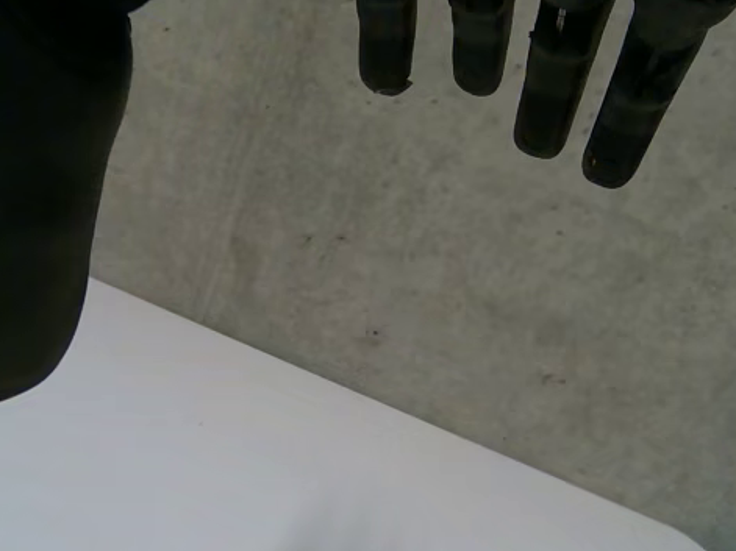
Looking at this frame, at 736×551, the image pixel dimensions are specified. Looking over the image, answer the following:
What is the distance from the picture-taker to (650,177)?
25.32 inches

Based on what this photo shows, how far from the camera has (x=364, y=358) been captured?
0.734 meters

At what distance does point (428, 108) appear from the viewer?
2.211ft

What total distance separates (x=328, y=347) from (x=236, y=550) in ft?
1.155

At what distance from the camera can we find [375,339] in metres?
0.727

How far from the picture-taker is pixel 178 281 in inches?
30.03

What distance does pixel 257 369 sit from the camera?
0.697 metres

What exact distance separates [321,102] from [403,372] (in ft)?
1.061

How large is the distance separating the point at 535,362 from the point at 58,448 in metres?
0.489

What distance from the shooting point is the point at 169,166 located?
29.11 inches

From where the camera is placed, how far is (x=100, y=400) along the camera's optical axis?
524 mm

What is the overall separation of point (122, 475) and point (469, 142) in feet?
1.540

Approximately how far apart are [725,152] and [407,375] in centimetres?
40.9

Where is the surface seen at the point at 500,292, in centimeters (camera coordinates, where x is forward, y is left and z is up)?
(69.1, -14.8, -2.0)

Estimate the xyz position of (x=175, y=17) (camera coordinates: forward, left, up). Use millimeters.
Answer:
(708, 218, 292)

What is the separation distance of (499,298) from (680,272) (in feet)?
0.622

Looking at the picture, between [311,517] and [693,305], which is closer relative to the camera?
[311,517]

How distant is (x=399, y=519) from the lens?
0.507 m

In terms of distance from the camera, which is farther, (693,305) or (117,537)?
(693,305)

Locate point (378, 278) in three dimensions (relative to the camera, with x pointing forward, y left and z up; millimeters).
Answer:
(714, -12, -4)

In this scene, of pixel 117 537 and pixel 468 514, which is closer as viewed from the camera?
pixel 117 537
